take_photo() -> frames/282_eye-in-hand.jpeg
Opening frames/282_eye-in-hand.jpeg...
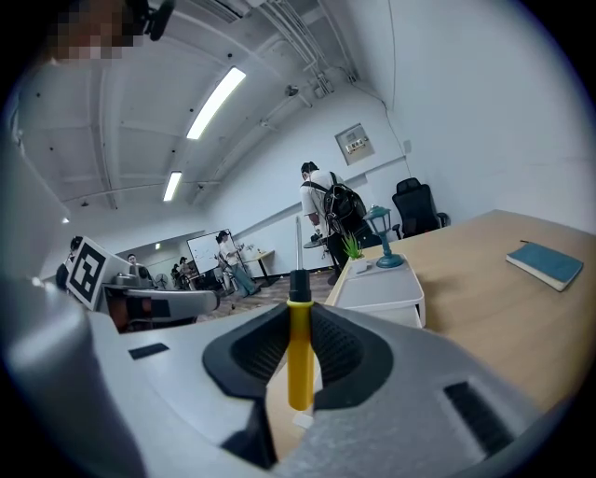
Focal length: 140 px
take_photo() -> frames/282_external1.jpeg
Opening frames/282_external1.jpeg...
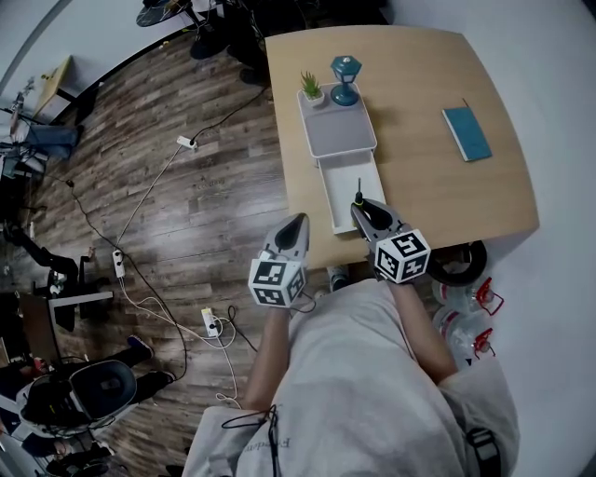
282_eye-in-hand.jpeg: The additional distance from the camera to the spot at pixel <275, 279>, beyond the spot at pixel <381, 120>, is 1.8 m.
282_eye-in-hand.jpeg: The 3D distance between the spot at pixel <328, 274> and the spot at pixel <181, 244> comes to 5.5 m.
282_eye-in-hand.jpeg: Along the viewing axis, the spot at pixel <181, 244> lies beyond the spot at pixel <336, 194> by 3.4 m.
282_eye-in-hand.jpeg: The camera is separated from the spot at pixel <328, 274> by 2.6 m.
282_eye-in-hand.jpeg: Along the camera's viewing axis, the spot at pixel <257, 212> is 3.2 m out.
